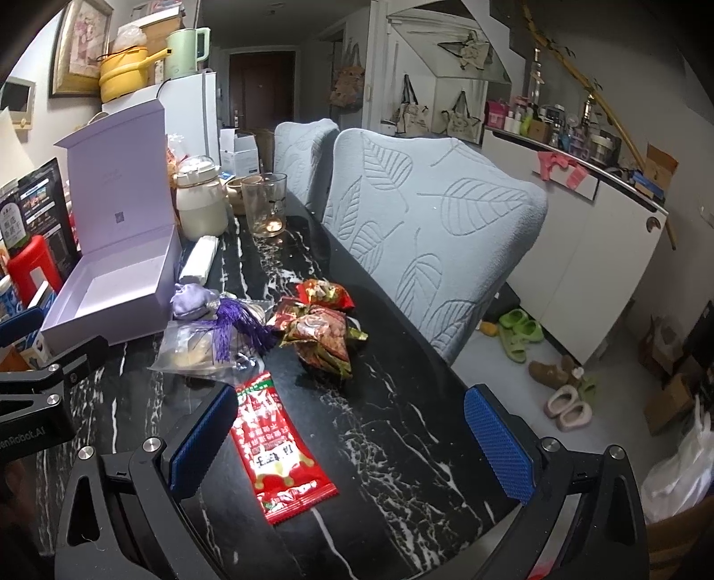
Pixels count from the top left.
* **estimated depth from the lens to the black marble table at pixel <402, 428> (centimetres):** 22.1
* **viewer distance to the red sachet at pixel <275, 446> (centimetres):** 19.3
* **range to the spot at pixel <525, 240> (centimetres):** 23.2
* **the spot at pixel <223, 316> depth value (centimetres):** 25.8
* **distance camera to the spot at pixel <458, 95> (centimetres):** 174.3
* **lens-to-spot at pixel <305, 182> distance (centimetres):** 66.0
